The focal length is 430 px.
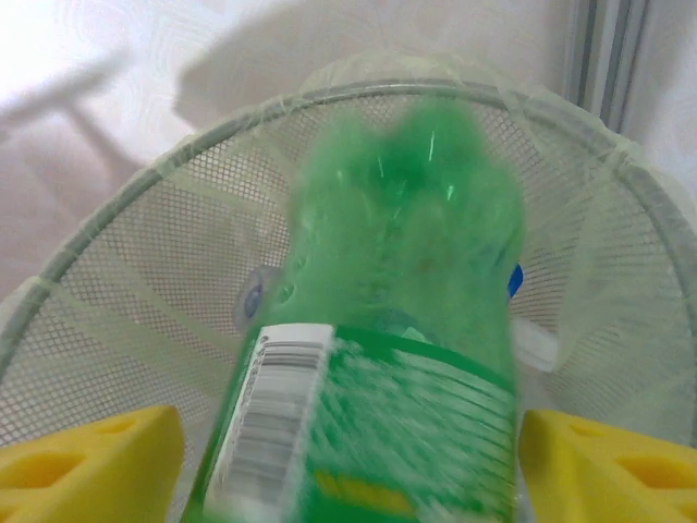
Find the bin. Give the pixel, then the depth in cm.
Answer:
(132, 208), 23.1 cm

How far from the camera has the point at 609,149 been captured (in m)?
0.14

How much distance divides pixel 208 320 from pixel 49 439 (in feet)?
0.70

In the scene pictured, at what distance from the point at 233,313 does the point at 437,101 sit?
0.623ft

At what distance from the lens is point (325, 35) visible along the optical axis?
0.28 meters

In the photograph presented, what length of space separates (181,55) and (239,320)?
0.579 ft

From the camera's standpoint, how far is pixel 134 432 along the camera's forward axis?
0.253 feet

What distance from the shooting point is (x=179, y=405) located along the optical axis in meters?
0.26

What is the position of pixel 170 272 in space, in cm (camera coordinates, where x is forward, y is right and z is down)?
(25.3, -10.5, 0.5)

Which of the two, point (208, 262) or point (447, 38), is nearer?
point (208, 262)

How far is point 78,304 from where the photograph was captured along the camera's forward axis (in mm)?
210

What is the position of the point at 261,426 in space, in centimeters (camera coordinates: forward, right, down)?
(7.9, -1.6, 3.0)

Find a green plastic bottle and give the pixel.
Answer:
(403,328)

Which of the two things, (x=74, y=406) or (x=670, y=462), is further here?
(x=74, y=406)

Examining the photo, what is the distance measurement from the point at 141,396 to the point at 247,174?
5.51 inches

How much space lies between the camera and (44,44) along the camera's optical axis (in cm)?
24.0

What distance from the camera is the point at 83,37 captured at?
0.24 m

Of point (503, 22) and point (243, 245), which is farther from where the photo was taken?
point (503, 22)

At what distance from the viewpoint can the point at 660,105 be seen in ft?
1.02
